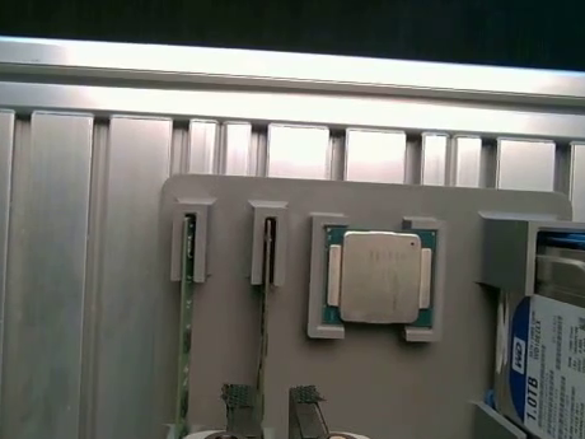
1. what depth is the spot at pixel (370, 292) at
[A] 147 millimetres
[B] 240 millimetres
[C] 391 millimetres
[B] 240 millimetres
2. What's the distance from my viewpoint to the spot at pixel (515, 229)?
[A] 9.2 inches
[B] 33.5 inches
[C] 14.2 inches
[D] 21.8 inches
[A] 9.2 inches
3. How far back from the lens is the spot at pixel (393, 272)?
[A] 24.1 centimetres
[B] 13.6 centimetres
[A] 24.1 centimetres
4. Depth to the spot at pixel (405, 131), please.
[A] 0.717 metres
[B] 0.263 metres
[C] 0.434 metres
[B] 0.263 metres
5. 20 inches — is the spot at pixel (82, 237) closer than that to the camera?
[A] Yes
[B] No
[A] Yes
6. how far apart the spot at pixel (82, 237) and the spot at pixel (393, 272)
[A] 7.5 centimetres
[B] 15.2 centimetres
[B] 15.2 centimetres
